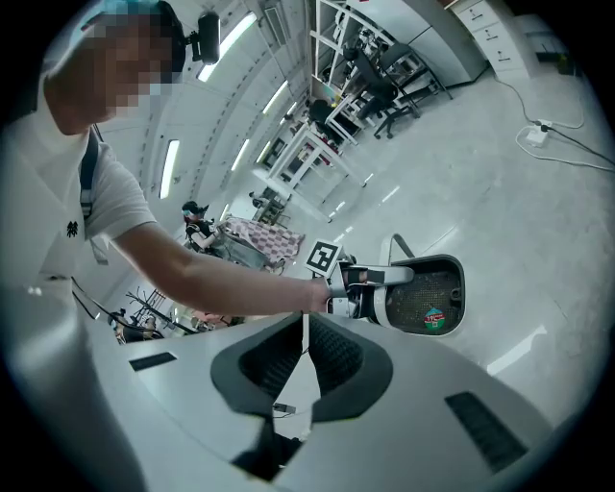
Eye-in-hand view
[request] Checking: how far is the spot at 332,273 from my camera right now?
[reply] 24 centimetres.
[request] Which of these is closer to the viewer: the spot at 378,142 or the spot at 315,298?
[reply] The spot at 315,298.
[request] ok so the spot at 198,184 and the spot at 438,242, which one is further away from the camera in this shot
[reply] The spot at 198,184.
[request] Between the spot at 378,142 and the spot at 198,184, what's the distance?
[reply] 424 centimetres.
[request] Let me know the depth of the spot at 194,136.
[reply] 206 centimetres.
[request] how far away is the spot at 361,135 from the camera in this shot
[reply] 235 centimetres.
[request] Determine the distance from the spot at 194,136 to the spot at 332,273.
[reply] 370 centimetres.
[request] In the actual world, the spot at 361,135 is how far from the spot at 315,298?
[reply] 324 centimetres.
